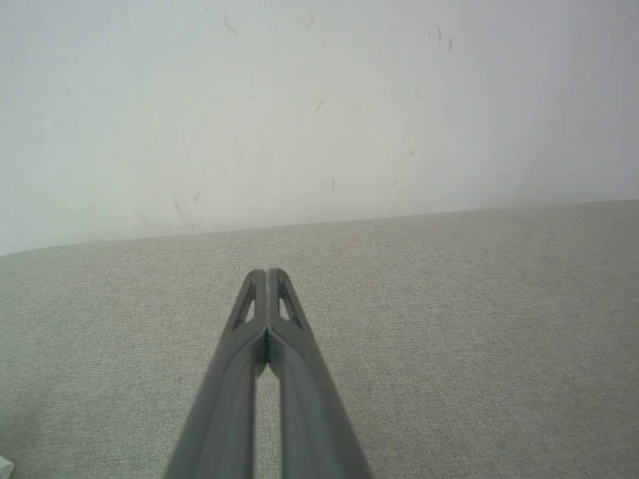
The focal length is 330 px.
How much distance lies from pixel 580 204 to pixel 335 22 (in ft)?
1.315

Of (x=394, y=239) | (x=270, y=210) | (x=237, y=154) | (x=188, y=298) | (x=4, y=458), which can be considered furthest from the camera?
(x=270, y=210)

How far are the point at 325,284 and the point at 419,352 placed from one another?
0.099m

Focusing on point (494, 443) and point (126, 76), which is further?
point (126, 76)

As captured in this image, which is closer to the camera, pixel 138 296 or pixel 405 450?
pixel 405 450

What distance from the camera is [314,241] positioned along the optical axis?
383 mm

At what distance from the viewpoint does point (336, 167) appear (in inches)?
21.45

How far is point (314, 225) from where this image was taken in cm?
41.9

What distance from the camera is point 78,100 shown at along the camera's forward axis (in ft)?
1.323

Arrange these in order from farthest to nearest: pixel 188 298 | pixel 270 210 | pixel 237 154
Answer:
pixel 270 210, pixel 237 154, pixel 188 298

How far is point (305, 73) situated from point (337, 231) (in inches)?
8.99

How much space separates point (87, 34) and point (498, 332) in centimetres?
54.6

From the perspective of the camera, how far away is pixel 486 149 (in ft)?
1.913

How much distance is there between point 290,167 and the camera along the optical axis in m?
0.528

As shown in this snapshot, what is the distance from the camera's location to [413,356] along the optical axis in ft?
0.821

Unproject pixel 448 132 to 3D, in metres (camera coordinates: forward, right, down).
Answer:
(0.549, 0.206, -0.174)

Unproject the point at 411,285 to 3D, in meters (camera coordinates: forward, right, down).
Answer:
(0.314, 0.083, 0.042)

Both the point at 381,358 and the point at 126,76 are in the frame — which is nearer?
the point at 381,358

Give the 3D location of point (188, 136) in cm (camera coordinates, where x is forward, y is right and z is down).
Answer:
(46.4, -19.5, -15.4)

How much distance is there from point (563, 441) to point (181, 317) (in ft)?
0.921

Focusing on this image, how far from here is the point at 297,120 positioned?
0.485 meters

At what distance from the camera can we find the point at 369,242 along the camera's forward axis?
0.378 meters

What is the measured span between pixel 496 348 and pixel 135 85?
50.0 cm
